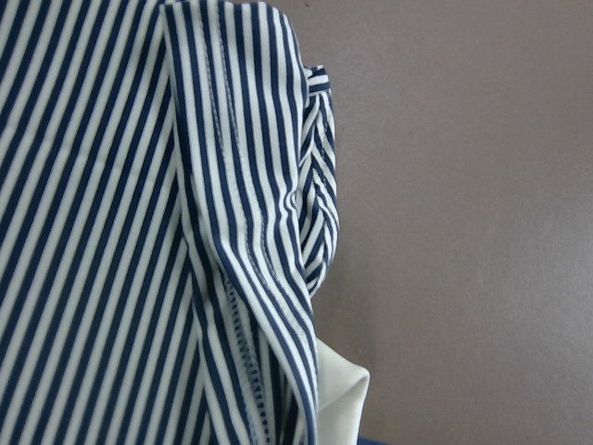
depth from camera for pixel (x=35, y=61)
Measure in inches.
It's 6.1 in away.
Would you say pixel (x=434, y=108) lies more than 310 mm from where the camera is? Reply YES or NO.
NO
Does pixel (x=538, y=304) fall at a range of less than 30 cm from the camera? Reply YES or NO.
YES
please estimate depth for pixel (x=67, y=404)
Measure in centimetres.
The camera is 14.1 cm from pixel (x=67, y=404).
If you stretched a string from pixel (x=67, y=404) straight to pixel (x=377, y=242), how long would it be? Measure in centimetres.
Looks like 13.9 cm.
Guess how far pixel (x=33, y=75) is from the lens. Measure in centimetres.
Depth: 15.5 cm.
